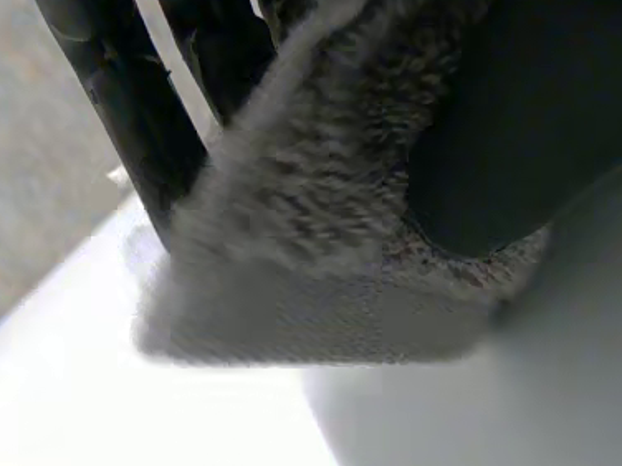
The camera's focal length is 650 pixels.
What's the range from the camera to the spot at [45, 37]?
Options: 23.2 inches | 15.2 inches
23.2 inches

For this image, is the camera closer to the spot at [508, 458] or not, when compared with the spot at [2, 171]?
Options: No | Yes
Yes

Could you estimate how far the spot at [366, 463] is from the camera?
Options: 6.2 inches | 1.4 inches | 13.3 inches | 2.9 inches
6.2 inches

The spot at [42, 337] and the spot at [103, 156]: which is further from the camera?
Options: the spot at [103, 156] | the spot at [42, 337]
the spot at [103, 156]

